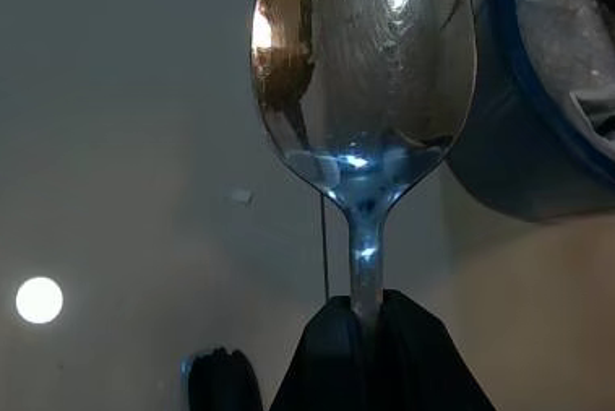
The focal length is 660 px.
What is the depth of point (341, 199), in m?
0.121
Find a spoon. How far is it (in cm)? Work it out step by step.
Pixel: (362, 21)
Endpoints: (253, 88), (473, 88)
Span in the image = 473 - 253 = 220 px
True span ≈ 4.1 cm
Distance from the camera = focal length · true span / span in the image = 660 · 4.1 / 220 = 12.3 cm
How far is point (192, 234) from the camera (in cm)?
63.9
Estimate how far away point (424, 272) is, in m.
0.641
